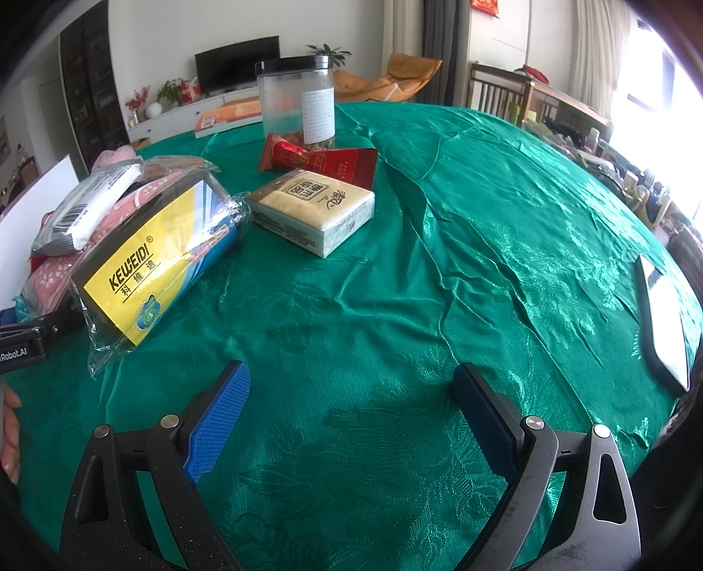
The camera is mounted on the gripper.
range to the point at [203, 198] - 5.3 inches
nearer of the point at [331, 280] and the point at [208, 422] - the point at [208, 422]
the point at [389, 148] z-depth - 11.2 inches
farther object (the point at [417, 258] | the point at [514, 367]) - the point at [417, 258]
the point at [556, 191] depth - 9.7 inches
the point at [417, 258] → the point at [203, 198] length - 5.2 inches
